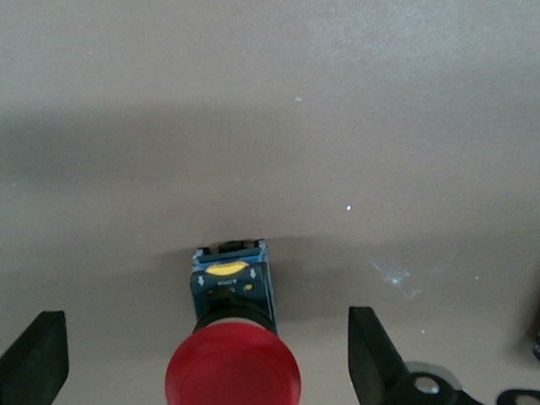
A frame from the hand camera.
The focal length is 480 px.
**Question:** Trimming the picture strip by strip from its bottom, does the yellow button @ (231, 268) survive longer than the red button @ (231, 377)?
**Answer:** Yes.

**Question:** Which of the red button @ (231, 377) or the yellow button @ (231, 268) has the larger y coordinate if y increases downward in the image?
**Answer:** The red button.

